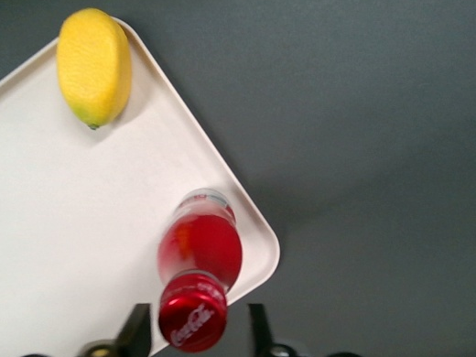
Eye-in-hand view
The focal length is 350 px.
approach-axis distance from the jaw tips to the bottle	2.9 cm
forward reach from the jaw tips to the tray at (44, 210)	15.9 cm
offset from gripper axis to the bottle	0.1 cm to the right, 2.5 cm up
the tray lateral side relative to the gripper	left
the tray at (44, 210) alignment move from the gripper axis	14.3 cm to the left, 2.5 cm up
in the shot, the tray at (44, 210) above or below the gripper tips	above
